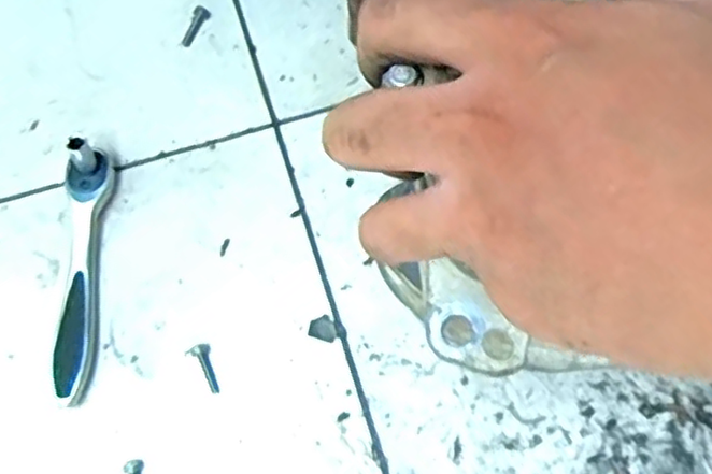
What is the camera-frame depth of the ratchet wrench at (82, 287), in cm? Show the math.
Edge pixels: (90, 144), (72, 406)
True span across the line of sight ≈ 15.0 cm
Span in pixels = √((90 - 72)² + (406 - 144)²) = 263 px
Focal length ≈ 740 px
Distance from the camera = focal length × true span / span in pixels = 740 × 15.0 / 263 = 42.2 cm
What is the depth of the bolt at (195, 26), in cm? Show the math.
Edge pixels: (205, 7), (180, 44)
True span across the line of sight ≈ 2.9 cm
Span in pixels = √((205 - 180)² + (44 - 7)²) = 45 px
Distance from the camera = focal length × true span / span in pixels = 740 × 2.9 / 45 = 47.7 cm
